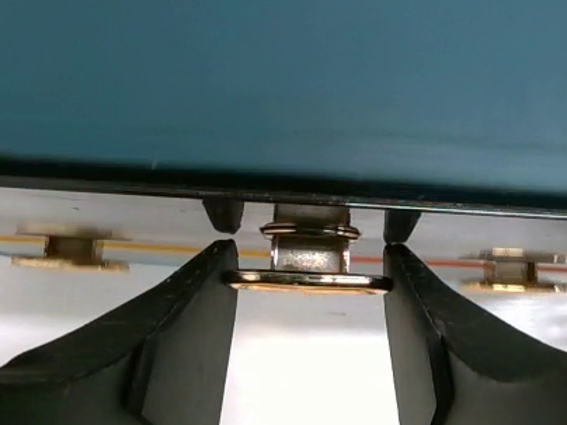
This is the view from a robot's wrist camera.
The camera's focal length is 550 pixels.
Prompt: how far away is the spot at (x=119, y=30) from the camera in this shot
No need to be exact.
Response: around 4 inches

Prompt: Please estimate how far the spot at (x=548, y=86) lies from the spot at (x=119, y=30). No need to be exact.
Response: around 3 inches

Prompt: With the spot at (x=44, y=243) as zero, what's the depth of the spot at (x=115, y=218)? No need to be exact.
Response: around -3 inches

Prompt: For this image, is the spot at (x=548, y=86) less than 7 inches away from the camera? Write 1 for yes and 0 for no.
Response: 1

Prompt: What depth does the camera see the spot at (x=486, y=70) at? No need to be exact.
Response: around 4 inches

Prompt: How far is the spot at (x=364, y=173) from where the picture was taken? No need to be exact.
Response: around 4 inches

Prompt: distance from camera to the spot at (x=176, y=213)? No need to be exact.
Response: around 5 inches

